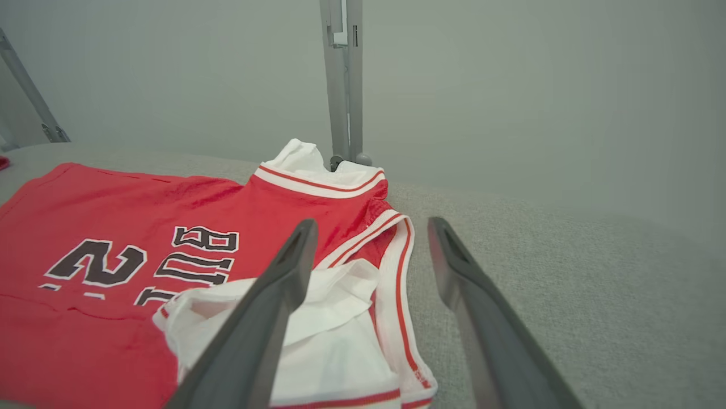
How far away does point 163,79 sit from the point where this was shot?
Answer:
66.5 centimetres.
How far away does point 199,224 sit from the point where this was shot?
Answer:
26.2 centimetres.
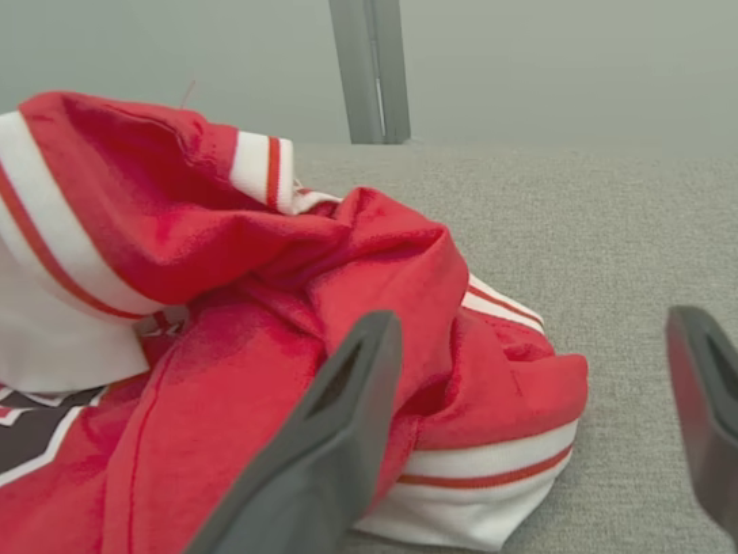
How far away does point 601,484 sit from the point where this was shot?
Answer:
21.0 centimetres.
How far away does point 92,384 sit from the point where this was shot?
Answer:
23.2 centimetres.
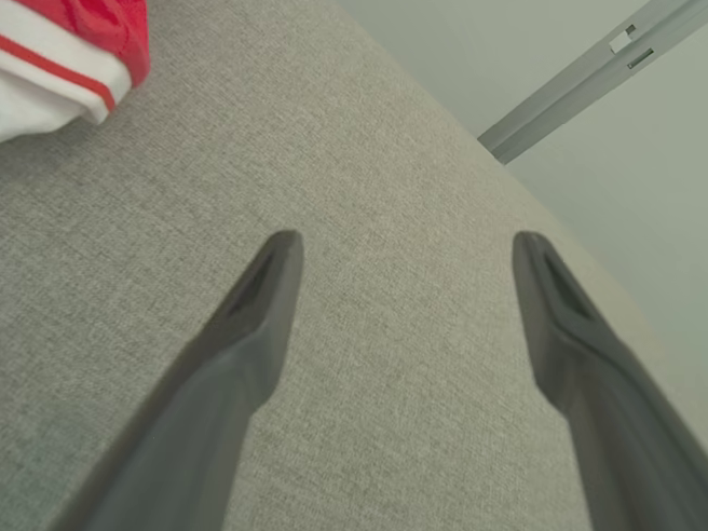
How far away does point 269,519 sit from the point where this was shot?
Answer:
17.3 centimetres.
How far away does point 220,130 sit from the point where this was shot?
Answer:
22.9 centimetres.
